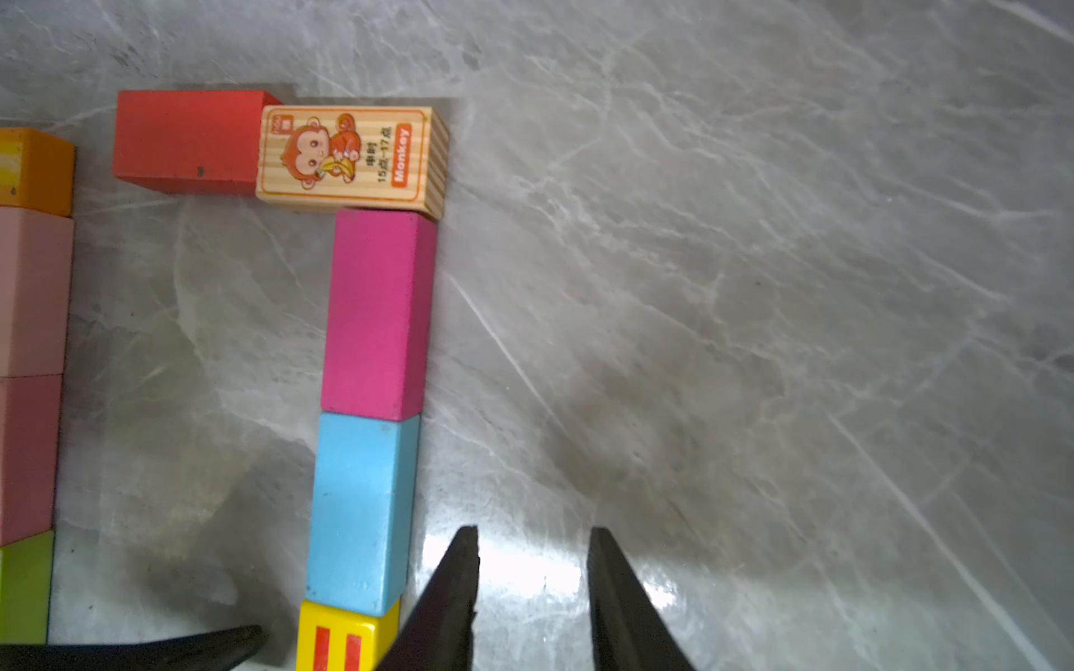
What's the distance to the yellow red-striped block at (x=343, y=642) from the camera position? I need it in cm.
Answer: About 12.1 centimetres.
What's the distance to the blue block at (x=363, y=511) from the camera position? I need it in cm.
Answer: About 12.0 centimetres.
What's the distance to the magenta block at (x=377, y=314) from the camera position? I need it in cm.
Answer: About 11.8 centimetres.
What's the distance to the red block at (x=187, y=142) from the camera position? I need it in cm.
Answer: About 13.1 centimetres.
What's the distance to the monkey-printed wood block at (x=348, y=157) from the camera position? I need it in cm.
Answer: About 12.1 centimetres.
